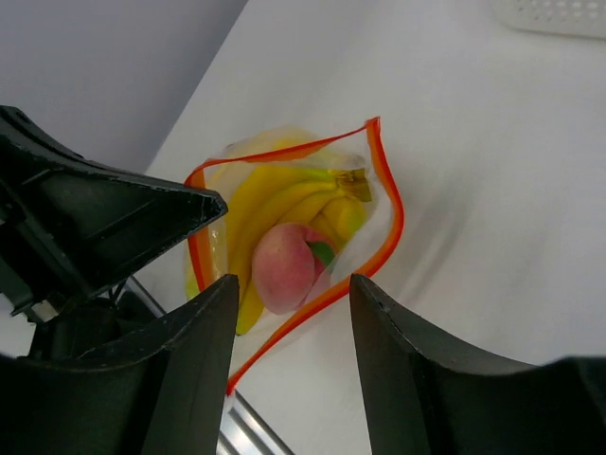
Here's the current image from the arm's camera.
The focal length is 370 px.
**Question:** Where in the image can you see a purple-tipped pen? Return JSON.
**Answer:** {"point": null}

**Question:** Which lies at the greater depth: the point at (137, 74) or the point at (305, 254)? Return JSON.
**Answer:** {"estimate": "point at (137, 74)"}

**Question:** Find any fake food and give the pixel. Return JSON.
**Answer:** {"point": [289, 213]}

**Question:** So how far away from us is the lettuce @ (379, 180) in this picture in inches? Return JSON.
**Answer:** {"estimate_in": null}

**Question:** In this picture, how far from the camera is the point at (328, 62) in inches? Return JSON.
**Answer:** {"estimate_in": 19.5}

